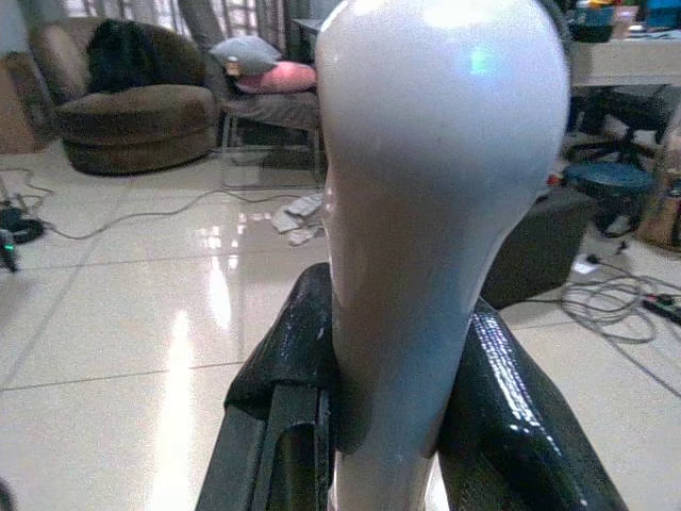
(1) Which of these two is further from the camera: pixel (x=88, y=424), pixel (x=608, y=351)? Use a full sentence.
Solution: For pixel (x=88, y=424) versus pixel (x=608, y=351), the deeper object is pixel (x=608, y=351).
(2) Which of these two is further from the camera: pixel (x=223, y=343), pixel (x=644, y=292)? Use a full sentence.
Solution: For pixel (x=223, y=343) versus pixel (x=644, y=292), the deeper object is pixel (x=644, y=292).
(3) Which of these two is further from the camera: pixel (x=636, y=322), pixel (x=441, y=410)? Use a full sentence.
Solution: For pixel (x=636, y=322) versus pixel (x=441, y=410), the deeper object is pixel (x=636, y=322).
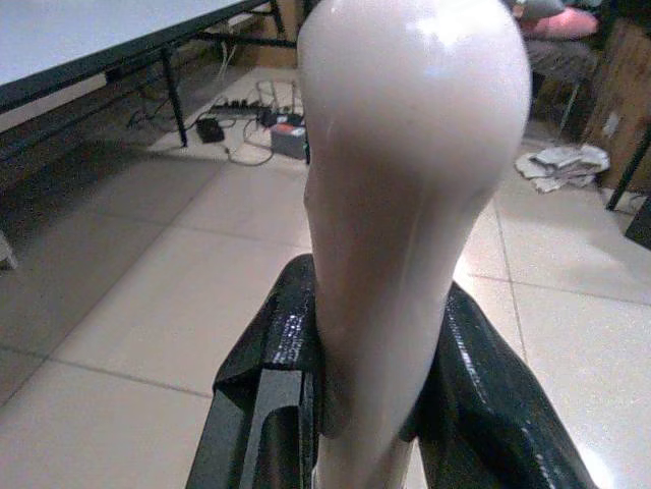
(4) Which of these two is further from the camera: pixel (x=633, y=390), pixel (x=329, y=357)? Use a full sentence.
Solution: For pixel (x=633, y=390) versus pixel (x=329, y=357), the deeper object is pixel (x=633, y=390).
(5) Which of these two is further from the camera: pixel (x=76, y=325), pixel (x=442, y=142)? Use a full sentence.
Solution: For pixel (x=76, y=325) versus pixel (x=442, y=142), the deeper object is pixel (x=76, y=325).
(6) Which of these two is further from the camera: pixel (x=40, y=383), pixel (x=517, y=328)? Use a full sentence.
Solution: For pixel (x=40, y=383) versus pixel (x=517, y=328), the deeper object is pixel (x=517, y=328).
